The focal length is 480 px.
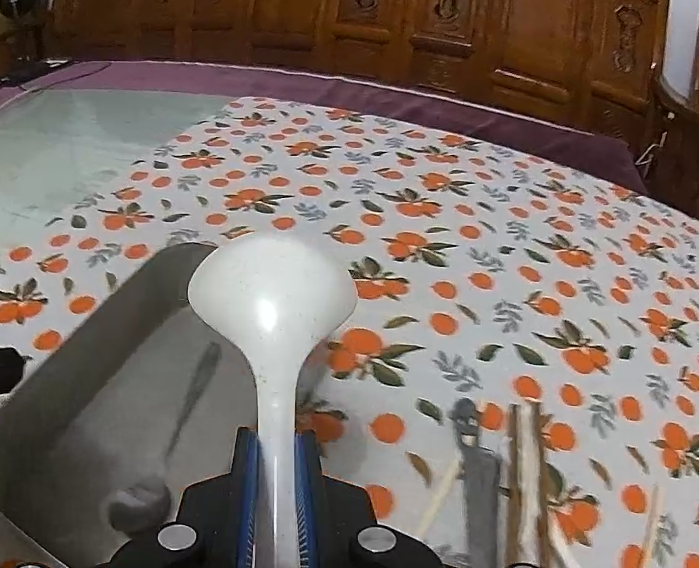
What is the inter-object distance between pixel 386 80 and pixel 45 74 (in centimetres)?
120.6

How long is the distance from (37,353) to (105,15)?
168.0 centimetres

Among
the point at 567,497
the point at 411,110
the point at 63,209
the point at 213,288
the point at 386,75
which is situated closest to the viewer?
the point at 213,288

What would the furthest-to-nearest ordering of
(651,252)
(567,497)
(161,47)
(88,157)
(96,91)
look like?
(161,47) → (96,91) → (88,157) → (651,252) → (567,497)

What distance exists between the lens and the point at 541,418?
289 mm

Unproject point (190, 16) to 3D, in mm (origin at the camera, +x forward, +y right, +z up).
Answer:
(1336, -479, 890)

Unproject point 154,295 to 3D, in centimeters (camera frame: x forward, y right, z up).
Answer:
(30.3, -13.0, -0.7)

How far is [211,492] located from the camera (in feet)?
0.293

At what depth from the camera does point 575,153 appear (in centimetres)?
99.2

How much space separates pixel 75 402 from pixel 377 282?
0.237 meters

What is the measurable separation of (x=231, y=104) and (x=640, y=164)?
0.940 meters

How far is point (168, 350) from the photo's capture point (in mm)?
300

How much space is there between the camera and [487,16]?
109.4cm

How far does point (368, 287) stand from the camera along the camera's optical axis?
0.374 metres

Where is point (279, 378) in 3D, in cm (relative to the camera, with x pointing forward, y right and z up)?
(13.2, -2.0, -2.6)

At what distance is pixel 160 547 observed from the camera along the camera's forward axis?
68 millimetres

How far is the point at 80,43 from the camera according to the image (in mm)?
1483

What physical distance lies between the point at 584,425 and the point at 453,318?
12.5 cm

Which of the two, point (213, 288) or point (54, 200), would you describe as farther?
point (54, 200)

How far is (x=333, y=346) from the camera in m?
0.321

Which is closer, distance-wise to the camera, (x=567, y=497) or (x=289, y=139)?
(x=567, y=497)

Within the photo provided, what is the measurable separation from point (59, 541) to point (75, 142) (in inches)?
22.65

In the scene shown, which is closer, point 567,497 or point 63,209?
point 567,497
